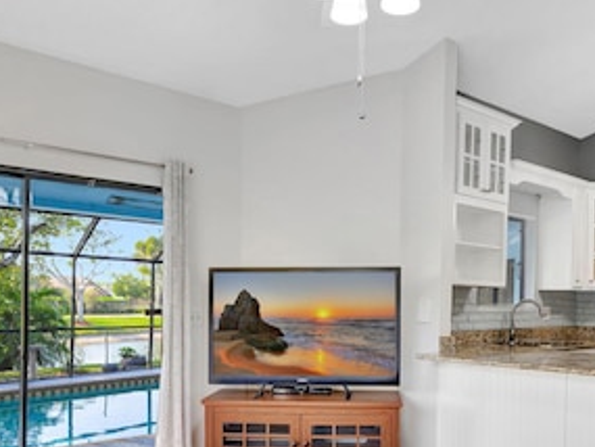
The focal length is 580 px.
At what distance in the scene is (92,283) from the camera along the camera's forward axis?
21.8 feet

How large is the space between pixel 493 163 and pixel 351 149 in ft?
3.55

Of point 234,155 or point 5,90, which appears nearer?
point 5,90

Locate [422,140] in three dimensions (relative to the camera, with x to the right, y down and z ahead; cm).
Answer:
(87, -54, 410)

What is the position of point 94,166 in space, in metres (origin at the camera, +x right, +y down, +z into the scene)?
(-1.30, -0.34, 3.92)

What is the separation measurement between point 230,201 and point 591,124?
3471 millimetres

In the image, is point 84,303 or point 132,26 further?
point 84,303

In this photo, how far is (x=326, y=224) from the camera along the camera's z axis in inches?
174

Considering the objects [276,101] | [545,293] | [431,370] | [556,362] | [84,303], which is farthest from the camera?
[84,303]

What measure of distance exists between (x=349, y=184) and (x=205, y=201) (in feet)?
3.55

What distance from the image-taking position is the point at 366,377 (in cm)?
385

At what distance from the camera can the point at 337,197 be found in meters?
4.41

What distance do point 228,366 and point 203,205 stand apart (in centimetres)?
122

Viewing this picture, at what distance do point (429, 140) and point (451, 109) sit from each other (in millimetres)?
245

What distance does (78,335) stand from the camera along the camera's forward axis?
22.1 feet

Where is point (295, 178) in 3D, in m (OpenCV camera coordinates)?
(-0.01, -0.31, 4.53)

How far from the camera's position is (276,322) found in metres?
3.97

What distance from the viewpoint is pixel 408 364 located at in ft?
13.3

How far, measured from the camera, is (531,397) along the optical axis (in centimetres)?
333

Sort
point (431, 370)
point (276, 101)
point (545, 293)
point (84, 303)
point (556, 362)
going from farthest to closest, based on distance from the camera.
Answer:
1. point (84, 303)
2. point (545, 293)
3. point (276, 101)
4. point (431, 370)
5. point (556, 362)

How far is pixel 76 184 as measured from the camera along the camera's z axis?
3907 millimetres

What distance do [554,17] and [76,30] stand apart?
2.91 metres
